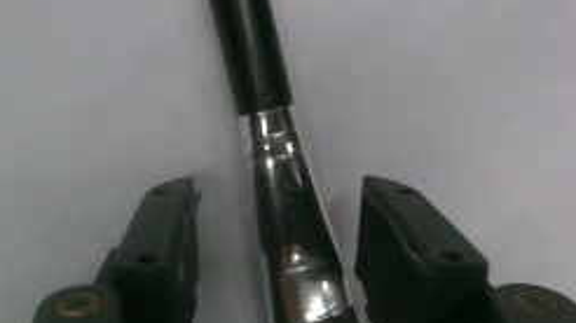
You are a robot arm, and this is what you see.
Depth reading at the silver ferrule located at (x=310, y=298)?
1: 8.9 cm 2: 4.1 cm

1

the silver ferrule located at (x=310, y=298), width
I need it in centimeters.

1.1 cm

Longest visible extent of the silver ferrule located at (x=310, y=298)?
1: 3.7 cm 2: 6.9 cm

1

